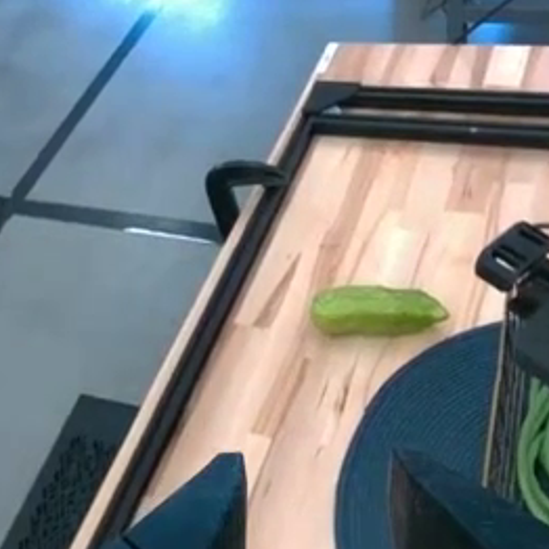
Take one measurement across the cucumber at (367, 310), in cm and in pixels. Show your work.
True size: about 12.5 cm
Edges: (311, 310), (445, 310)
Apparent size = 445 - 311 = 134 px
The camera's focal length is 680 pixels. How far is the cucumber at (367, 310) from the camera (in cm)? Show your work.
Distance = focal length * true size / apparent size = 680 * 12.5 / 134 = 63.4 cm
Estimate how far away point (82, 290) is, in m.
2.00
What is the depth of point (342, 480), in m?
0.59
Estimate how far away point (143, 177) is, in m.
2.24
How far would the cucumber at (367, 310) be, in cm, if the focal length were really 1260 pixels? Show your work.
Distance = focal length * true size / apparent size = 1260 * 12.5 / 134 = 117.5 cm
